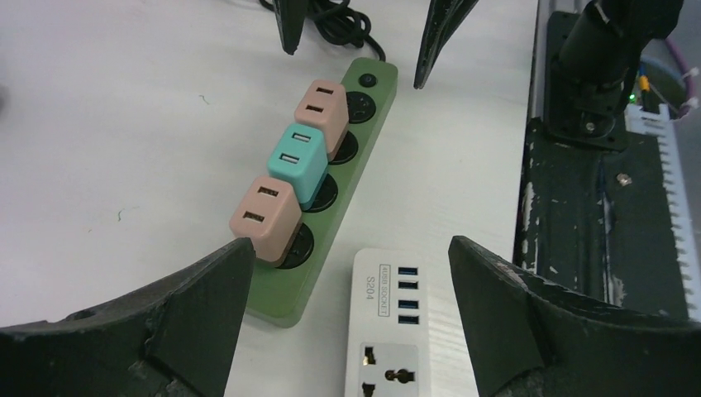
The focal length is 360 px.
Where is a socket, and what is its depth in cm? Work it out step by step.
Position in the image: (388, 367)
Edges: (349, 322), (426, 322)
Apparent span = 426 - 349 = 77 px
Actual span ≈ 4.7 cm
Depth = focal length × actual span / apparent span = 360 × 4.7 / 77 = 22.0 cm
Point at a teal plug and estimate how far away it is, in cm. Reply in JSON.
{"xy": [298, 161], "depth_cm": 22.1}
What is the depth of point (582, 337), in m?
0.06
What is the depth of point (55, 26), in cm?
40.9
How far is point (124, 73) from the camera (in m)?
0.37
